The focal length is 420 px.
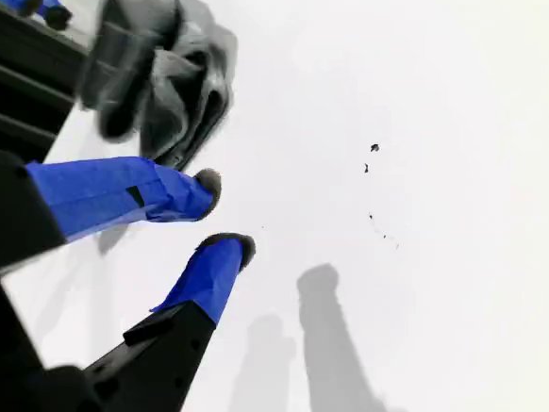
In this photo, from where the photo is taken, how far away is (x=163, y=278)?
249mm

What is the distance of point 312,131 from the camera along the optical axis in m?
0.185

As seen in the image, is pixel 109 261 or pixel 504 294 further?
pixel 109 261

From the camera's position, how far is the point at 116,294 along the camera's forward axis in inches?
11.69

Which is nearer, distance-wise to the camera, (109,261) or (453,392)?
(453,392)

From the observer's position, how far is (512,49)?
130mm

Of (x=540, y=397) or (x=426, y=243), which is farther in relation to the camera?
(x=426, y=243)

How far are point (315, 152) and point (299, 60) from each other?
0.058m

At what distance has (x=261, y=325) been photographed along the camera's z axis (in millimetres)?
175

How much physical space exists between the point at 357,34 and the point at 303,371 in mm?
138

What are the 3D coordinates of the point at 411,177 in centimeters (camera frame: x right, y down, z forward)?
(4.6, -1.0, 14.4)

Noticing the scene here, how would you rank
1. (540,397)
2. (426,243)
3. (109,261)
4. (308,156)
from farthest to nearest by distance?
1. (109,261)
2. (308,156)
3. (426,243)
4. (540,397)

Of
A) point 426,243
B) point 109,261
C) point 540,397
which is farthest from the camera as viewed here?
point 109,261

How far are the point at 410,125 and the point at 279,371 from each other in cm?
10.2

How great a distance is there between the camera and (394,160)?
0.152m

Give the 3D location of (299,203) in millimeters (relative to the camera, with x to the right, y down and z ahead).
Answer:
(11, -1, 179)

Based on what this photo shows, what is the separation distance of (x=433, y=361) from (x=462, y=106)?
0.261 ft

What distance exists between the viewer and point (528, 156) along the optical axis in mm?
118

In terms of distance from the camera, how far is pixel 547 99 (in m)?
0.118

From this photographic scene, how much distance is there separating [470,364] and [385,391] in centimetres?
2.7

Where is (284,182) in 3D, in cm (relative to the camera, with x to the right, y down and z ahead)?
(0.4, -1.1, 19.0)

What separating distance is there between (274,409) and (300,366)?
1.9cm

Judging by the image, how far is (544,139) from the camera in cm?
11.7
